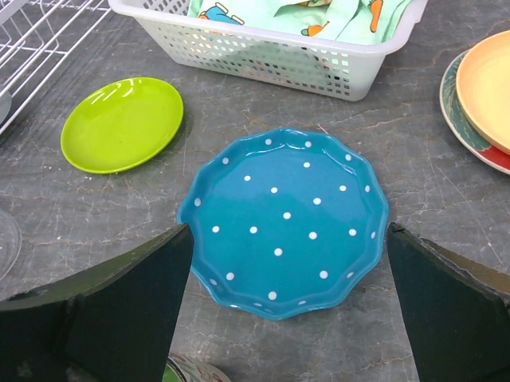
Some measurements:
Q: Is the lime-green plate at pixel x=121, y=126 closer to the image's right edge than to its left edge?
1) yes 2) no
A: 2
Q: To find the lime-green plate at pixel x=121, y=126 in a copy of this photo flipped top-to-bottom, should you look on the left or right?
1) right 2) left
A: 2
